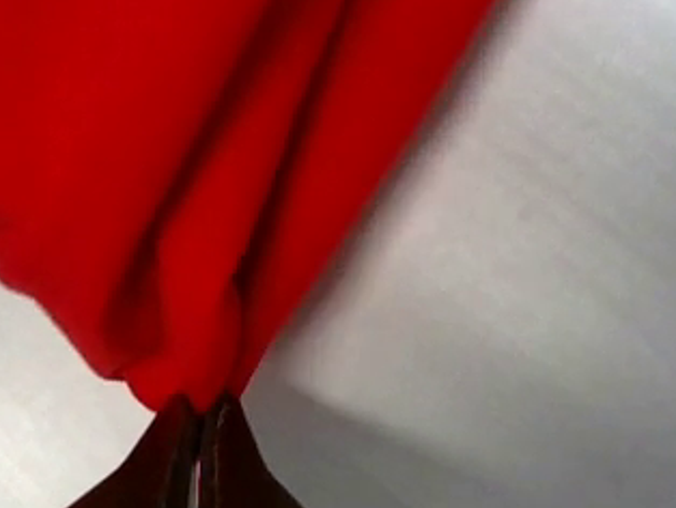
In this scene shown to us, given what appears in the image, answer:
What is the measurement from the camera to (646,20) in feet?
0.388

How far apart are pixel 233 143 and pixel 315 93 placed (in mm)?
15

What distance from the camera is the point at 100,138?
0.445 ft

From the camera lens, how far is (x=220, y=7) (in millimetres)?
124

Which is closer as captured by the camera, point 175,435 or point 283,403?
point 175,435

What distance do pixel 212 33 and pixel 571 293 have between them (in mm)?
65

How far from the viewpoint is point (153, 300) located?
0.145 metres

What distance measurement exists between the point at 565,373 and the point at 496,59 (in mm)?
48

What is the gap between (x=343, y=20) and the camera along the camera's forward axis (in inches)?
5.13

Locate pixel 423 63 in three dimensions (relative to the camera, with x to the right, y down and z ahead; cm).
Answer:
(1.2, -2.8, 12.8)

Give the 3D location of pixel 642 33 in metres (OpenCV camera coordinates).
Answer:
(0.040, -0.029, 0.119)

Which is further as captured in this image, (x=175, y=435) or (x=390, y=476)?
(x=390, y=476)

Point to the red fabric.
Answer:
(91, 72)

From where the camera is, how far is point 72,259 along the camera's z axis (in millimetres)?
141

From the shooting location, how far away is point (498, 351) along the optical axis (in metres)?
0.135

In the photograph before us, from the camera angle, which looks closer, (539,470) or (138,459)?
(138,459)

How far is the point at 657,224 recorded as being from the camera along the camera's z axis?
121 mm

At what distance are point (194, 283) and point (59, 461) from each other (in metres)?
0.082
